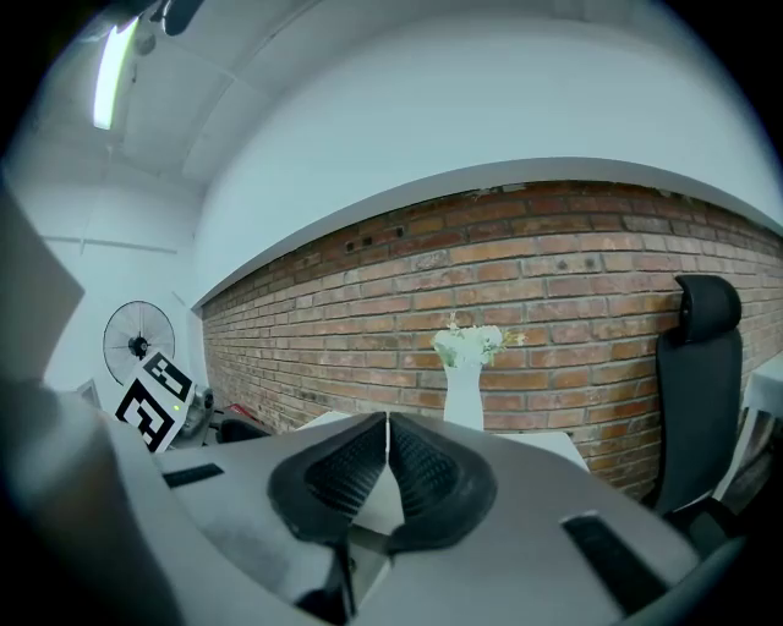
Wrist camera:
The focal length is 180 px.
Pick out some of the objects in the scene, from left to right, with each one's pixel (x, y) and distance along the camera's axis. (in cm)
1. white flower bouquet: [456, 347]; 32.3 cm
2. white flower vase: [463, 406]; 33.8 cm

